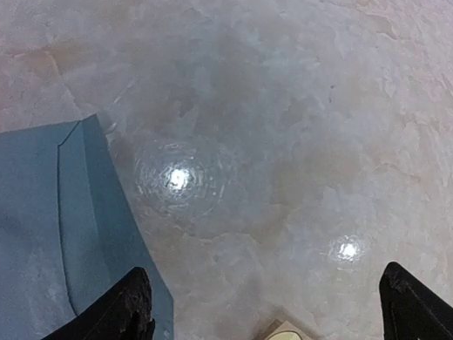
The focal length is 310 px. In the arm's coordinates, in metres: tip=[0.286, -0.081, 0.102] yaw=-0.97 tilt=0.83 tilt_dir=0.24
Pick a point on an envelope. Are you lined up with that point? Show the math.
Envelope: at (62, 239)
Spot straight below the gripper: (207, 257)
Offset right in the image ≈ -0.092 m
Offset up in the image ≈ 0.006 m
Image right, in the arm's axes = (cos(yaw), sin(yaw)) = (cos(-0.97), sin(-0.97)) = (0.565, -0.825)
Image up, in the arm's axes = (-sin(yaw), cos(yaw)) = (0.825, 0.565)
Move = offset right × image right + offset up × image up = -0.092 × (0.565, -0.825) + 0.006 × (0.825, 0.565) = (-0.047, 0.079) m
Target = tip + move = (0.286, -0.081) + (-0.047, 0.079) = (0.239, -0.002) m
Length of the move = √((-0.047)² + 0.079²) = 0.092 m
Lined up (within 0.02 m)? 0.092 ≥ 0.02, so no
